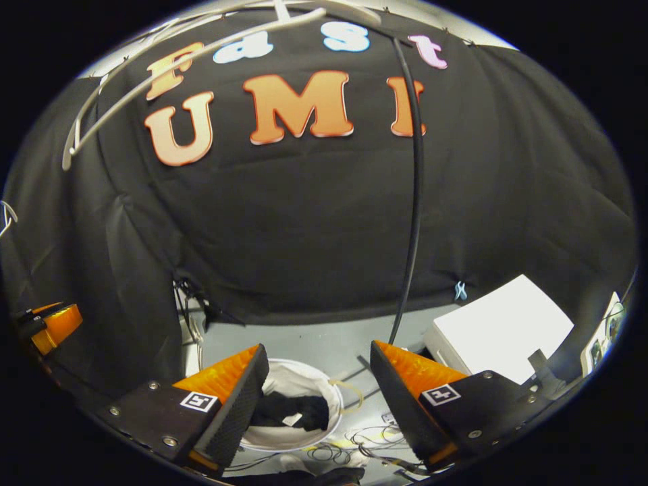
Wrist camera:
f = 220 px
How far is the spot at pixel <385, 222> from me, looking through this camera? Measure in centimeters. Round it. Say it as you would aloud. eighty-nine centimetres
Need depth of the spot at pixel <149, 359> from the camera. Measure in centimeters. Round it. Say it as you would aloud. sixty-one centimetres
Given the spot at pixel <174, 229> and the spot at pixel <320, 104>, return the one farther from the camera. the spot at pixel <174, 229>
